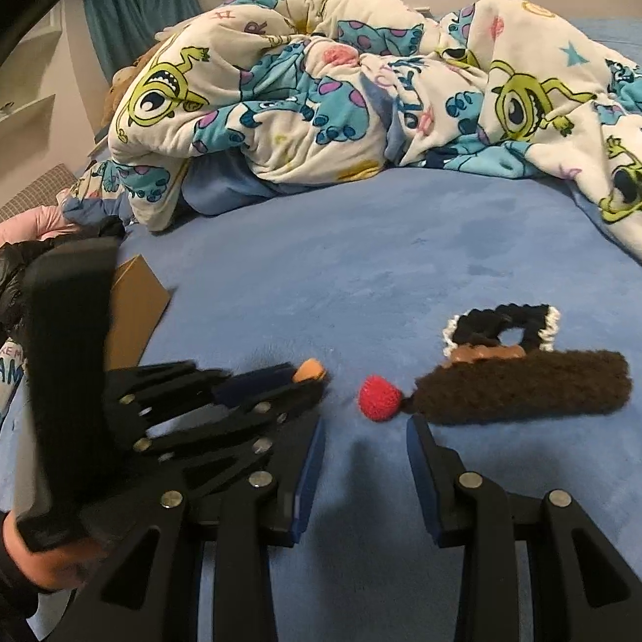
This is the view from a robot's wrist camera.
breadth of the red ball at (381, 398):
2.5cm.
3D dist the rumpled cartoon-print blanket at (395, 89) to the red ball at (381, 398):
49.0cm.
which nearer the cardboard box at (133, 316) vs the red ball at (381, 398):
The red ball.
